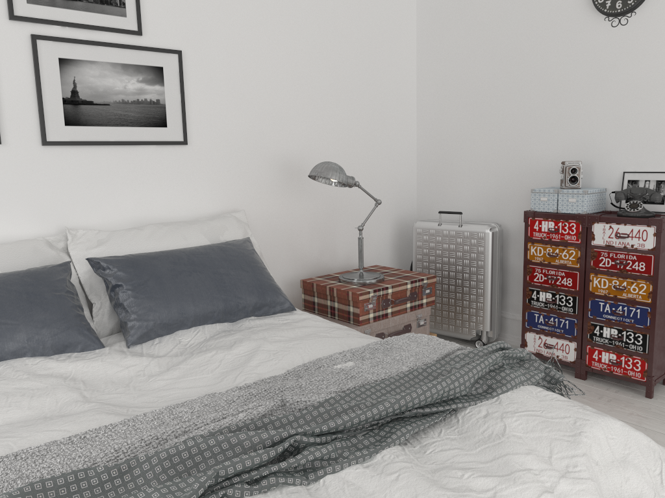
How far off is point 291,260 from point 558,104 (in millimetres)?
1878

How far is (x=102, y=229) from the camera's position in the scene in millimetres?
2847

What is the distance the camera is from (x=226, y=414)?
159 centimetres

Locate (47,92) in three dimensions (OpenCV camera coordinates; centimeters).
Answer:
(-129, -71, 262)

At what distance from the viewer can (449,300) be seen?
3879 millimetres

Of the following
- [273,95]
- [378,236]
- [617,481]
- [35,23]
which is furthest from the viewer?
[378,236]

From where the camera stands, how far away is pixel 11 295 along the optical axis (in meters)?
2.11

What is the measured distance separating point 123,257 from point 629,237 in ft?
8.13

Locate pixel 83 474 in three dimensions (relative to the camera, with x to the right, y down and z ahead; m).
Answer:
(-0.54, 0.49, 1.26)

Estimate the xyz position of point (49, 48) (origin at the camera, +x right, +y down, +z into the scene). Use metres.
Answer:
(-1.28, -0.91, 2.60)

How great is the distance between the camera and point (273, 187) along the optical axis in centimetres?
350

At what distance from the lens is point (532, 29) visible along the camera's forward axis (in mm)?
3509

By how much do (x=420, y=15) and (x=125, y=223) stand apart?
2586 millimetres

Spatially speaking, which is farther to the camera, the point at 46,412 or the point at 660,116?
the point at 660,116

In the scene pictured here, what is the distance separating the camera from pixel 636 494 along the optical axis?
4.90ft

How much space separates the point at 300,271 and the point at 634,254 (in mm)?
1911

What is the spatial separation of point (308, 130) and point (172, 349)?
183cm

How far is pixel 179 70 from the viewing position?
9.89 feet

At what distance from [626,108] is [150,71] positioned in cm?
255

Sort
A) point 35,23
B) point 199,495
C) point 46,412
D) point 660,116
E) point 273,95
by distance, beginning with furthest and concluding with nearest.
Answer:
point 273,95, point 660,116, point 35,23, point 46,412, point 199,495

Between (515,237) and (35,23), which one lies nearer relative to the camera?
(35,23)

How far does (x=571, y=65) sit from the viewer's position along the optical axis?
3359mm

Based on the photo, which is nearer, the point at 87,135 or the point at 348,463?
the point at 348,463
